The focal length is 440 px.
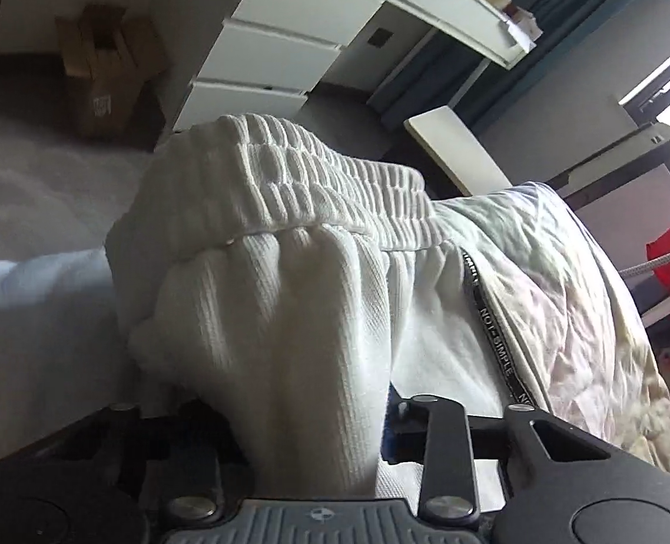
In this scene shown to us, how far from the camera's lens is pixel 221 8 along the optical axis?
799 millimetres

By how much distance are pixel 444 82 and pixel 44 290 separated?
6.048ft

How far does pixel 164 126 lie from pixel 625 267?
5.525ft

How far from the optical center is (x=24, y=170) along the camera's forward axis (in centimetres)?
81.9

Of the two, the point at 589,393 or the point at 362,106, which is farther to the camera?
the point at 362,106

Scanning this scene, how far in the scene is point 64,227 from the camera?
0.82 meters

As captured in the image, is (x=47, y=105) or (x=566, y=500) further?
(x=47, y=105)

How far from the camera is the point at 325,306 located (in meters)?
0.10

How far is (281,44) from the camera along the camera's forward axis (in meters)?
0.93

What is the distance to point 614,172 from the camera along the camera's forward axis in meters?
0.87

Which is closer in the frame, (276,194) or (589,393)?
(276,194)

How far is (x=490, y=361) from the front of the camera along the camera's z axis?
234 mm

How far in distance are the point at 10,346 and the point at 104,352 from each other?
42 millimetres

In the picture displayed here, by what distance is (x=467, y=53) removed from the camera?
1.59 meters

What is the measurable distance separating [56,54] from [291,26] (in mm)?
698

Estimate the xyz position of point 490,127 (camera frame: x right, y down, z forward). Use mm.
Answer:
(687, -636, 1783)

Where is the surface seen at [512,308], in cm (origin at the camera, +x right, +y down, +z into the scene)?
(15.4, 3.1, 35.9)
